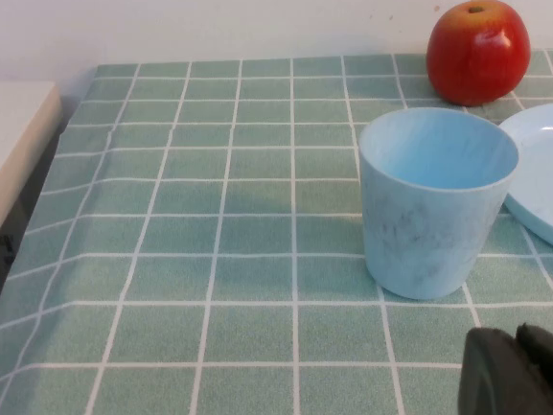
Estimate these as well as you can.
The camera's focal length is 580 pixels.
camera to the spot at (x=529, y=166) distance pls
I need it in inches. 17.1 inches, roughly.
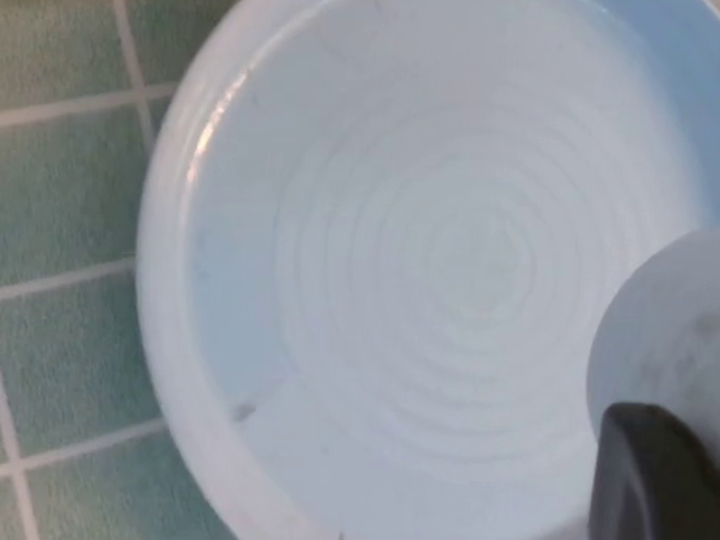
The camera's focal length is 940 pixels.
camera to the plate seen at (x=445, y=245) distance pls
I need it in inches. 11.2 inches, roughly.
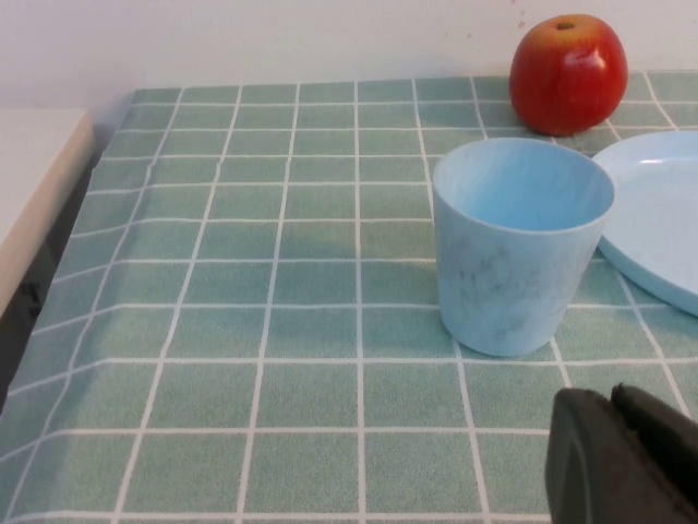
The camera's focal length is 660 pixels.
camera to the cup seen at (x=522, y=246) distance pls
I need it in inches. 10.9 inches, roughly.
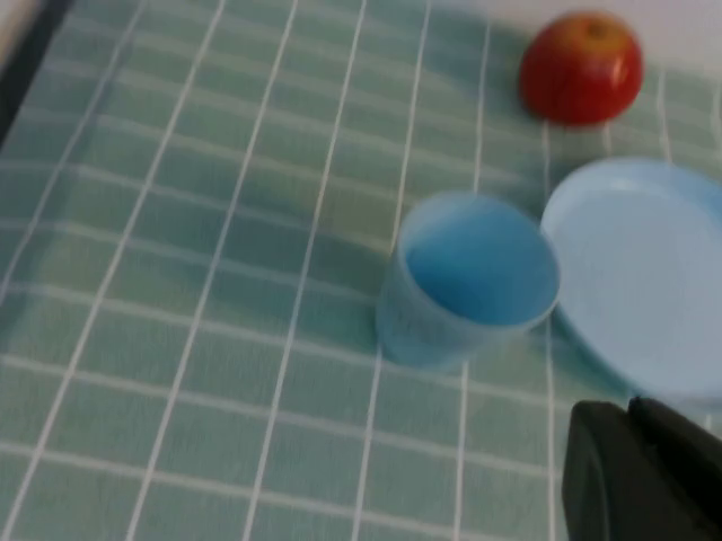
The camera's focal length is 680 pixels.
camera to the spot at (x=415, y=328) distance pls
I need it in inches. 13.0 inches, roughly.
